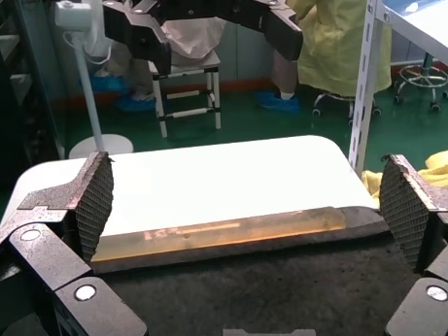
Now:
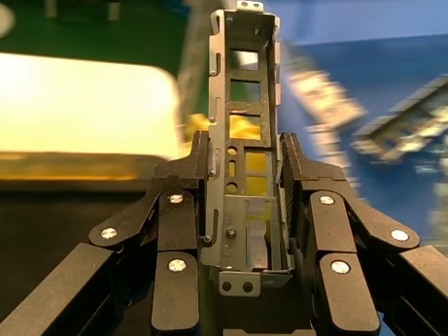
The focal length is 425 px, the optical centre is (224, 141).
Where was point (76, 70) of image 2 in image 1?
[250, 148]
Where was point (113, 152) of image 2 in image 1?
[318, 207]
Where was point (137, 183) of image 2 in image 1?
[353, 230]
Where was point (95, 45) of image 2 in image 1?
hidden
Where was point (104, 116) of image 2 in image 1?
[291, 181]
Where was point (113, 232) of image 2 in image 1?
on the gripper
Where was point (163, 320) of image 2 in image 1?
on the gripper
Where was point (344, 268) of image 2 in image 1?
on the gripper
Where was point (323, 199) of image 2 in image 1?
on the gripper
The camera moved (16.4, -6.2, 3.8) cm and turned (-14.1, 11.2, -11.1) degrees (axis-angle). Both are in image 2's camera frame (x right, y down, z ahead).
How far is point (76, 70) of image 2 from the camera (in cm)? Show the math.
Same point in image 1: (250, 148)
Lens distortion: small
Without the rotation = (250, 148) rotated by (14.1, -11.2, 11.1) degrees = (175, 38)
Parallax in x = 175 − 76 = 99 px
Pixels from centre = 175 − 224 = -49 px
Depth = (focal length × move right − pixels from centre × move ahead) ÷ parallax = (425 × 16.4 − (-49) × 3.8) ÷ 99 = (6970 − (-186.2)) ÷ 99 = 7156.2 ÷ 99 = 72.3 cm
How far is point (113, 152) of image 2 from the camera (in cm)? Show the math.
Same point in image 1: (318, 207)
Lens distortion: small
Without the rotation = (318, 207) rotated by (14.1, -11.2, 11.1) degrees = (229, 110)
Parallax in x = 229 − 113 = 116 px
Pixels from centre = 229 − 224 = 5 px
Depth = (focal length × move right − pixels from centre × move ahead) ÷ parallax = (425 × 16.4 − 5 × 3.8) ÷ 116 = (6970 − 19) ÷ 116 = 6951 ÷ 116 = 59.9 cm
